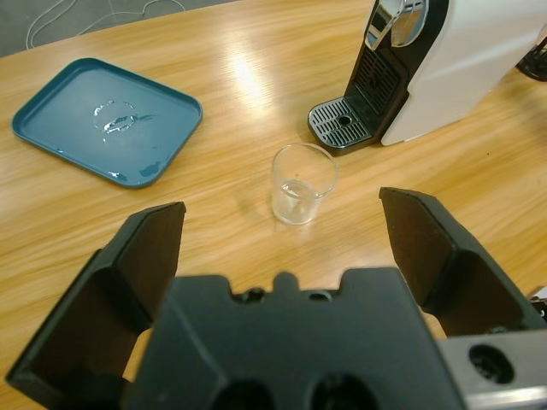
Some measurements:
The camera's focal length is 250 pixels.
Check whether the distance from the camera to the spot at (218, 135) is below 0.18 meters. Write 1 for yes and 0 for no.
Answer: 0
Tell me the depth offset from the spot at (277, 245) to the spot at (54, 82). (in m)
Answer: 0.055 meters, approximately.
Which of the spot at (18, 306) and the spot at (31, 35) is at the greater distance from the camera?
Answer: I'd go with the spot at (31, 35).
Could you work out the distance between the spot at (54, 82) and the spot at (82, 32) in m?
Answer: 1.634 meters
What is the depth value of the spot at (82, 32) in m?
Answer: Estimated at 1.459 meters.
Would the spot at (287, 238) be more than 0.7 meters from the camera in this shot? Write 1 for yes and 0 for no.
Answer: 0
